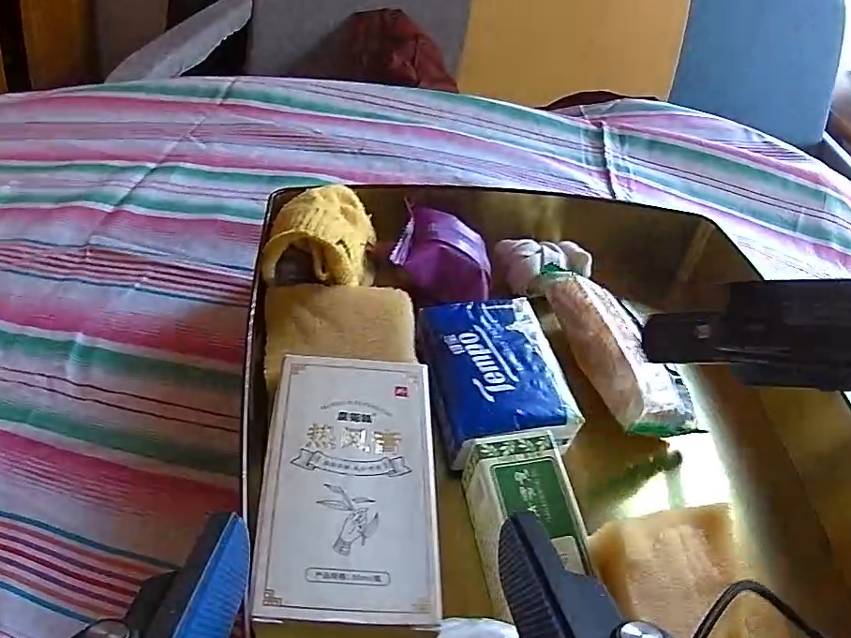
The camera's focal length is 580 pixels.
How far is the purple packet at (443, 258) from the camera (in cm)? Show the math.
Actual size ≈ 4.8 cm
Endpoints: (393, 246), (489, 270)
Size in pixels = √((489 − 393)² + (270 − 246)²) = 99 px
Distance from the camera = focal length × actual size / size in pixels = 580 × 4.8 / 99 = 28.1 cm
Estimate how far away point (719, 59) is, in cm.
79.0
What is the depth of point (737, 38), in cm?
76.0
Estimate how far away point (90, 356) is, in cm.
26.9
